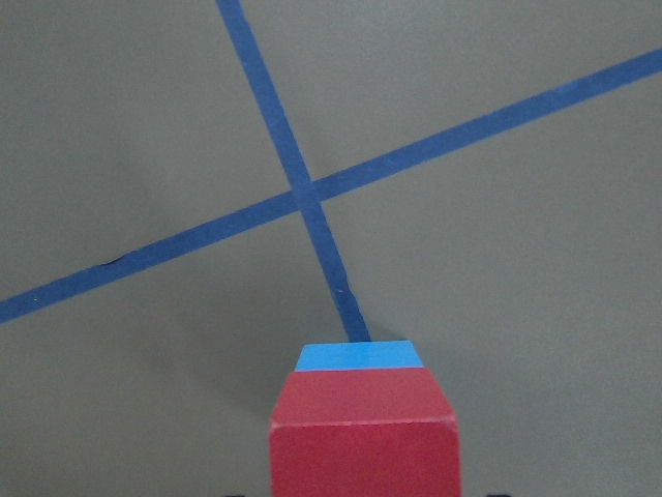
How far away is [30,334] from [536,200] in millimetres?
244

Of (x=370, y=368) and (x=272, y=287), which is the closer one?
(x=370, y=368)

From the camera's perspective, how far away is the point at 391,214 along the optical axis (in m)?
0.22

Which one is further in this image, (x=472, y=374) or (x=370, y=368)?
(x=472, y=374)

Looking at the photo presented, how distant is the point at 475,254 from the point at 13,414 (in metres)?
0.23

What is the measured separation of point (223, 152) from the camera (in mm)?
220

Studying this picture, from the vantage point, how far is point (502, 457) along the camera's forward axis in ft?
0.74

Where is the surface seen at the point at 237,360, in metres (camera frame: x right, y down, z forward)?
(-0.044, 0.052, 0.226)

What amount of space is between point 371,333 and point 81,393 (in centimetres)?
14.1

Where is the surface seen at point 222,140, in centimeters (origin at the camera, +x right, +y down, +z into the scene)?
(-4.9, -5.0, 22.0)

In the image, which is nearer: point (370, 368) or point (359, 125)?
point (370, 368)

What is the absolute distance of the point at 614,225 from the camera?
0.22 m

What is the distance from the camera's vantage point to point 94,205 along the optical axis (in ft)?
0.73

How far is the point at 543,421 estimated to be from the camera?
224 mm

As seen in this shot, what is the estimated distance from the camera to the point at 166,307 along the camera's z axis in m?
0.23

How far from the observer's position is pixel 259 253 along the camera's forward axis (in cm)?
22.2

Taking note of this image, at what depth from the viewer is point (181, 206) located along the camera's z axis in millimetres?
222

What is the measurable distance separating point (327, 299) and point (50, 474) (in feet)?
0.52

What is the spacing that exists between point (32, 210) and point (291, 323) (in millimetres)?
132

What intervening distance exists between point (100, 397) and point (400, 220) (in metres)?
0.16

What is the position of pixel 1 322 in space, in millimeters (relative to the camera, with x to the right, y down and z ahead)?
(-156, 34, 227)
